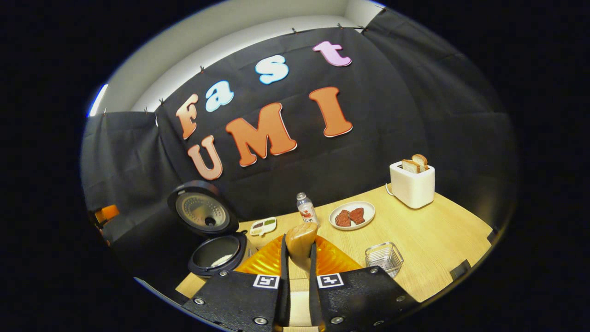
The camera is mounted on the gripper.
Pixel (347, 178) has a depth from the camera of 80.3 centimeters.
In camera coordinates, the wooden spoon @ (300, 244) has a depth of 11.2 centimeters.
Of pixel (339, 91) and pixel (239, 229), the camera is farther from pixel (239, 229).
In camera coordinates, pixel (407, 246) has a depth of 27.7 centimeters.
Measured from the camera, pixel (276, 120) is 74.7 centimeters away.
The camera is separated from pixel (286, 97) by 71.0 centimeters.
